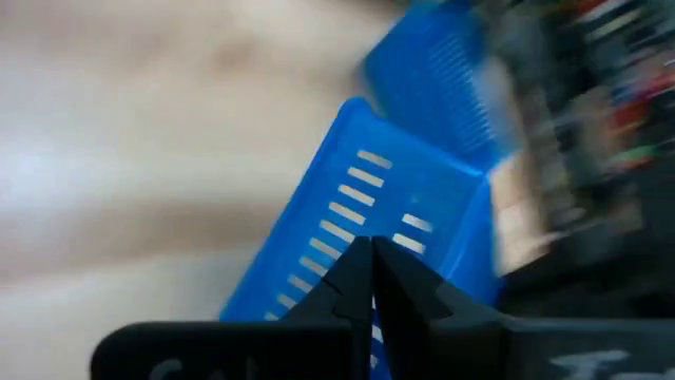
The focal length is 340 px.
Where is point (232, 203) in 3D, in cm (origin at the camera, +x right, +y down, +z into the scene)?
(-6.0, 0.5, 19.1)

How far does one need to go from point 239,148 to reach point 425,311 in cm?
16.6

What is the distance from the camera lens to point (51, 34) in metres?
0.146

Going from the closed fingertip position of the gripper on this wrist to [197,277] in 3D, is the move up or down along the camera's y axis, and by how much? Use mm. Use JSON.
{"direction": "down", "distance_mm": 22}

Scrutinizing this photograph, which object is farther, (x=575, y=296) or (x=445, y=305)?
(x=575, y=296)

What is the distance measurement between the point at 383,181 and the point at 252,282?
58 mm

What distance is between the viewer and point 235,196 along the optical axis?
193mm

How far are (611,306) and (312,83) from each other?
0.744 feet

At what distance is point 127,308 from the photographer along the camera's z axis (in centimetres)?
14.5

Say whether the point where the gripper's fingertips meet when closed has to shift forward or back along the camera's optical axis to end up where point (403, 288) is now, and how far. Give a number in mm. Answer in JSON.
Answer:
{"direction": "back", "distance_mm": 38}

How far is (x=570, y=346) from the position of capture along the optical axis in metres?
0.035

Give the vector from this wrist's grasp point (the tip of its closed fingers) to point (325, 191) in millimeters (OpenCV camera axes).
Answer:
(-15, -20, 11)

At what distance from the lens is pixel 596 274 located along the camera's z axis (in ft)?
0.569

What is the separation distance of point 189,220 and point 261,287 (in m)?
0.075

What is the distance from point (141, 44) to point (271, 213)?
11.2cm

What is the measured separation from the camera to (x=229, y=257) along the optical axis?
0.601ft

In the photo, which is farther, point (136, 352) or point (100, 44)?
point (100, 44)

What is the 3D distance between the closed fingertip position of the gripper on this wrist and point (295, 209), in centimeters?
3.1

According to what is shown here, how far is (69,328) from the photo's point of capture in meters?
0.131

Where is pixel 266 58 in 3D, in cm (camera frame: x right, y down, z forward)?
(-5.0, -9.2, 23.2)

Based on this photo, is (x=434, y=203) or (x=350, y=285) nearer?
(x=350, y=285)

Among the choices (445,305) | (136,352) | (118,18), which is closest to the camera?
(136,352)

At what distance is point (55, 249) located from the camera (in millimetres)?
133

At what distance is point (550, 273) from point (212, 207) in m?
0.188

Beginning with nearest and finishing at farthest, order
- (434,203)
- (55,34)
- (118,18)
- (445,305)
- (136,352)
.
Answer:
(136,352), (445,305), (434,203), (55,34), (118,18)

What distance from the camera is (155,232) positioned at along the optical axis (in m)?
0.159

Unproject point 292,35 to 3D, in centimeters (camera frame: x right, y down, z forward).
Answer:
(-3.6, -11.8, 25.5)
